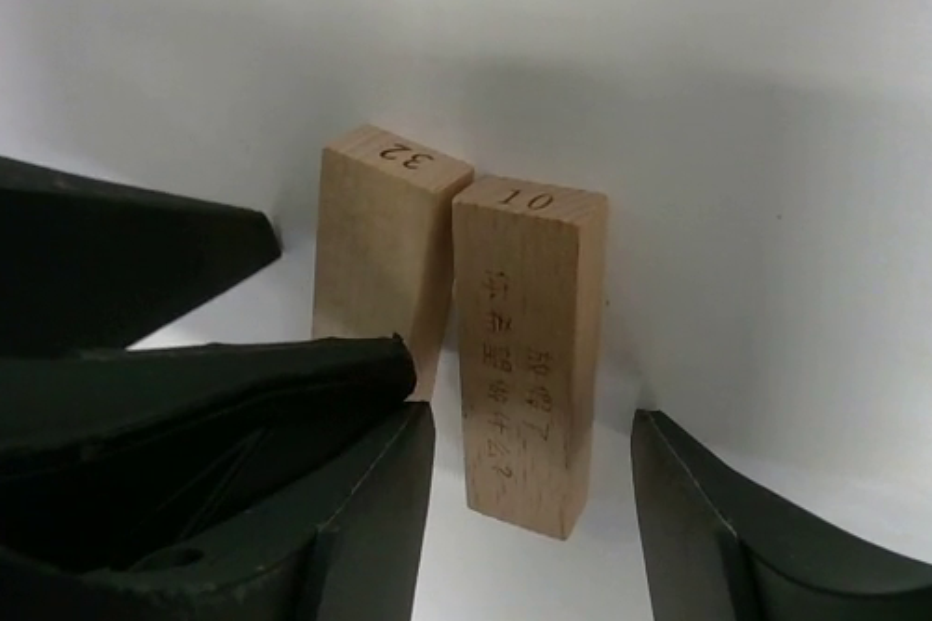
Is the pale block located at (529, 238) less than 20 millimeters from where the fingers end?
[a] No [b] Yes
a
